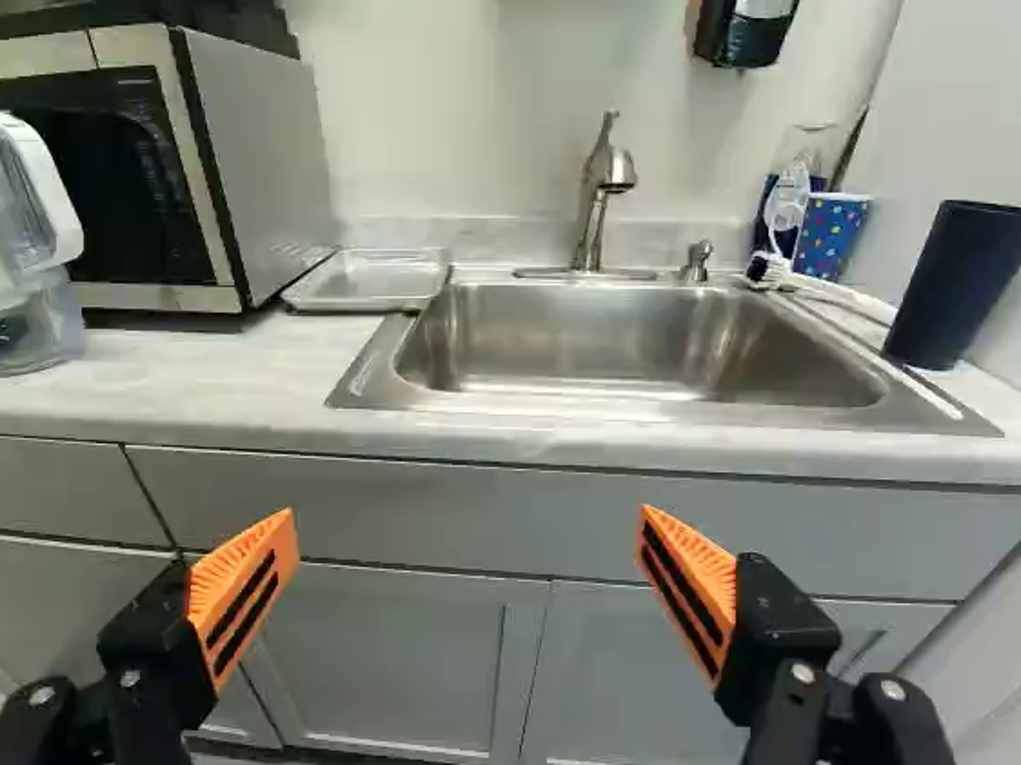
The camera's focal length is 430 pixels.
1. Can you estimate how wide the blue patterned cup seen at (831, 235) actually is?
About 8.8 centimeters.
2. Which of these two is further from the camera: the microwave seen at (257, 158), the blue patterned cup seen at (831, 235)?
The blue patterned cup.
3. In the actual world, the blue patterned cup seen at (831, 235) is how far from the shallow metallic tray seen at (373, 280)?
About 73.4 centimeters.
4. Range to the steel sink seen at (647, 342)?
About 78.8 centimeters.
